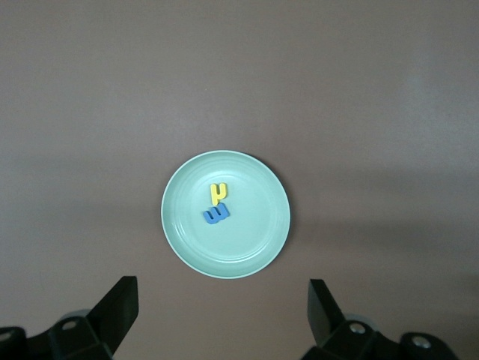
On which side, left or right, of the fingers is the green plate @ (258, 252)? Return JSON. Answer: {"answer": "right"}
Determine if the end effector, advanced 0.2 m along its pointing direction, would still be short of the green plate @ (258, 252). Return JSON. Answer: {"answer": true}
